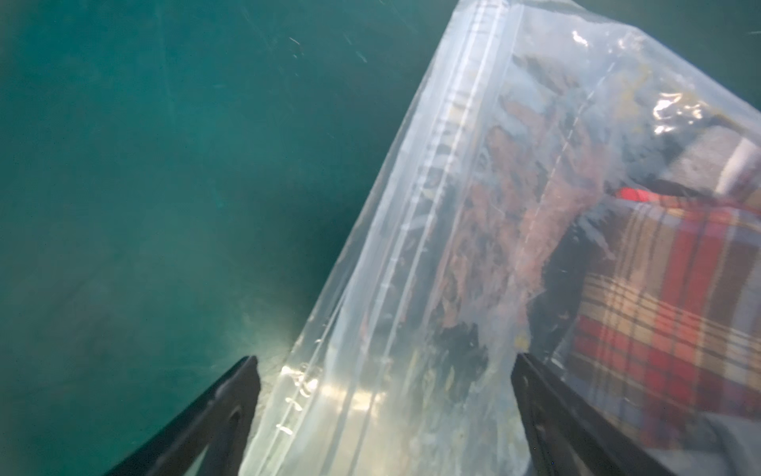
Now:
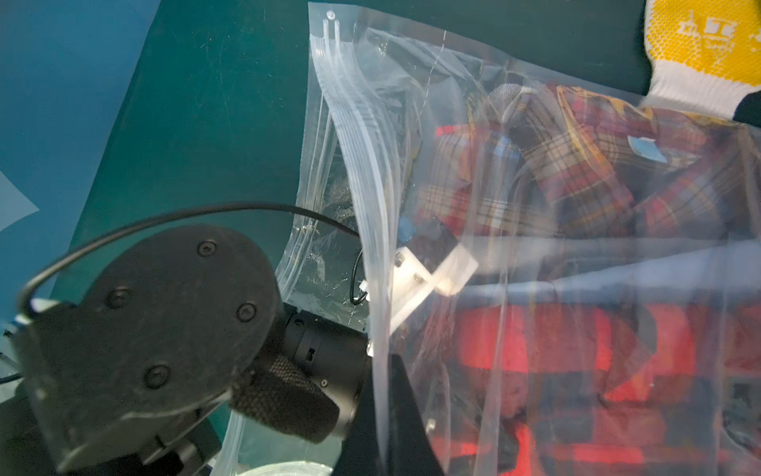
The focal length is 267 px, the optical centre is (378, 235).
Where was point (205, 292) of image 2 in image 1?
moved
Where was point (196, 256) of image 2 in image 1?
moved
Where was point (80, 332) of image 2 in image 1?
moved
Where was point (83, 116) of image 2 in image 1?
out of view
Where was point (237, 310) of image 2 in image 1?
moved
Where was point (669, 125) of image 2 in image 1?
out of view
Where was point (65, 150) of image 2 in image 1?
out of view
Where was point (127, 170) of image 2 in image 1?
out of view
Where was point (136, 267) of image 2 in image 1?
moved
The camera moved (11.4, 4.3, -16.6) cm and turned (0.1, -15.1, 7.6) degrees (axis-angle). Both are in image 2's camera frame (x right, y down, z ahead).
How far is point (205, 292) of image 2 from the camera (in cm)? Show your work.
Same point in image 1: it moved, so can't triangulate
Depth by eye ~ 8.9 cm
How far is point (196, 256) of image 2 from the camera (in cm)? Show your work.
Same point in image 1: it moved, so can't triangulate
Depth by eye ~ 9.4 cm
